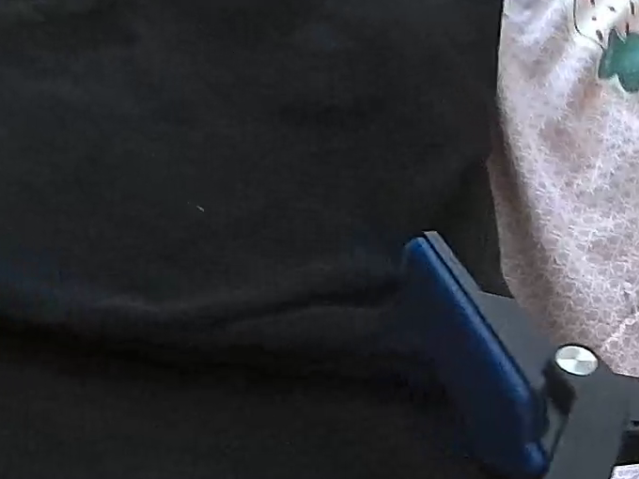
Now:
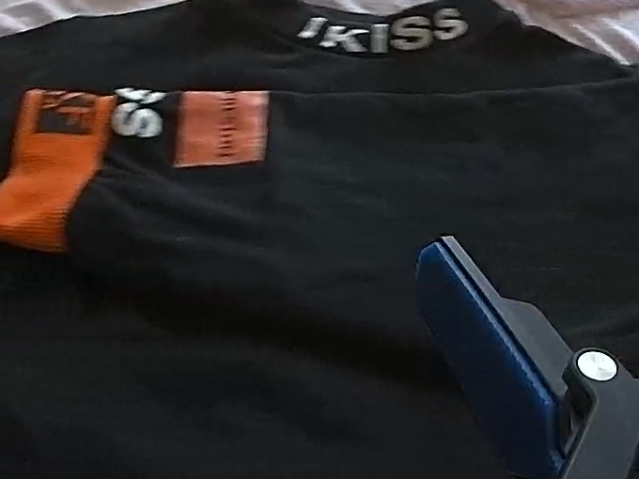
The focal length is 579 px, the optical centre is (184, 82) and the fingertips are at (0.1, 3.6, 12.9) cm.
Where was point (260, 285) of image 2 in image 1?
out of view
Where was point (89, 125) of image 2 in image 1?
out of view
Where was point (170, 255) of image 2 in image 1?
out of view
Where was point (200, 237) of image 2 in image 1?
out of view
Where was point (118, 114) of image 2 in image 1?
out of view
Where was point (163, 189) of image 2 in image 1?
out of view
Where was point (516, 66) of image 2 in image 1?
out of view
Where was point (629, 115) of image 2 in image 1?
out of view
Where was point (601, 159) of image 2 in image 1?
[305, 45]
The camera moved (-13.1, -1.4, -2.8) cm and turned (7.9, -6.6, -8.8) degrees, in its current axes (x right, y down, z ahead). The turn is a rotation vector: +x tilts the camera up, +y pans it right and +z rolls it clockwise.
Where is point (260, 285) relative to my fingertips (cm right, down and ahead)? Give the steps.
In image 1: out of view, so can't triangulate
Depth by eye ≈ 20.2 cm
Right of the camera ≈ 2.8 cm
Down from the camera ≈ 7.5 cm
From the fingertips = (right, down, depth) − fingertips = (2.8, 7.5, 20.2) − (0.1, 3.6, 12.9) = (2.7, 3.9, 7.3) cm
Between the fingers? no
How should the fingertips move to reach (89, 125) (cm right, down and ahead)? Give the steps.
In image 1: out of view, so can't triangulate
Depth by eye ≈ 29.1 cm
Right of the camera = (x − centre x) × depth ÷ focal length = (89 − 184) × 29.1 ÷ 579 = -4.8 cm
Down from the camera = (y − centre y) × depth ÷ focal length = (125 − 82) × 29.1 ÷ 579 = 2.2 cm
From the fingertips = (right, down, depth) − fingertips = (-4.8, 2.2, 29.1) − (0.1, 3.6, 12.9) = (-4.9, -1.4, 16.2) cm
Between the fingers? no
